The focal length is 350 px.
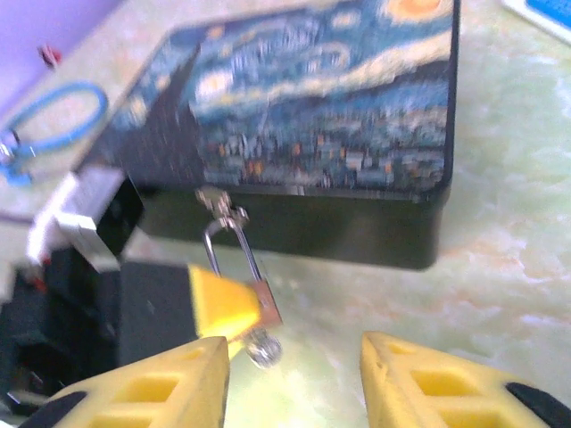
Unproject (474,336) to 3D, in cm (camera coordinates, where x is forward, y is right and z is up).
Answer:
(19.1, 10.3, -6.8)

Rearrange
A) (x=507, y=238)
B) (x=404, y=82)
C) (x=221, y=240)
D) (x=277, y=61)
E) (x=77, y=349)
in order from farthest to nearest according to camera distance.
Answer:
1. (x=221, y=240)
2. (x=277, y=61)
3. (x=507, y=238)
4. (x=404, y=82)
5. (x=77, y=349)

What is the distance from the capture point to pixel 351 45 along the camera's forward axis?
0.224 meters

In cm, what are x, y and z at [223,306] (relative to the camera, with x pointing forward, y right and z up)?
(16.3, -3.0, -4.3)

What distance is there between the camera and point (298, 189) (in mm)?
176

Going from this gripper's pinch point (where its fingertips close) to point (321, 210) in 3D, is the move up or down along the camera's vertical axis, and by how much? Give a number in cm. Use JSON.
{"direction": "up", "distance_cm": 3.8}

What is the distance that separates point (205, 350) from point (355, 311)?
154 millimetres

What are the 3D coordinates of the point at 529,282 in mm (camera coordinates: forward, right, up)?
(197, 139, -39)

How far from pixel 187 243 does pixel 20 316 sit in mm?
160

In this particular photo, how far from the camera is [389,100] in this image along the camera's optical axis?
0.615 feet

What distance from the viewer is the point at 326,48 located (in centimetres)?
23.0

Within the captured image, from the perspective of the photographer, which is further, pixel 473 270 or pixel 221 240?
pixel 221 240

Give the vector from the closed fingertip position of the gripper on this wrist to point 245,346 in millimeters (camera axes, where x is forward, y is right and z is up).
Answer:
(89, -24, -33)

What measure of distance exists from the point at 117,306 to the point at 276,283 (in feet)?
0.370

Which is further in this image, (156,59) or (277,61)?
(156,59)

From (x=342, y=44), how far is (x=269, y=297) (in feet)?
0.553

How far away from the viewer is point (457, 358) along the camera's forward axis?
7.3 centimetres

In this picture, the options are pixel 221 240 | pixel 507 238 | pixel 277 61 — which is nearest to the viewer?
pixel 507 238

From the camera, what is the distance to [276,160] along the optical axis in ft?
0.619

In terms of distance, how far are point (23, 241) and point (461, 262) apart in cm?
41.0

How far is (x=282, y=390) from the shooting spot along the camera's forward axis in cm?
20.6

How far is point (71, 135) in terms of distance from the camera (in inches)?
16.57

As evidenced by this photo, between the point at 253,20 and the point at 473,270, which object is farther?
the point at 253,20

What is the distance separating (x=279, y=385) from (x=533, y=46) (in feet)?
1.097

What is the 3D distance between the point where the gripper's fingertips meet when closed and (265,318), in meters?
0.087

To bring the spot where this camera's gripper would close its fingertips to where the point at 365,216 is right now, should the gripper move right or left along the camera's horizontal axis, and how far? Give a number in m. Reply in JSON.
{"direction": "right", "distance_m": 0.037}

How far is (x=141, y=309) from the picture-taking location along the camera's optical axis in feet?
0.503
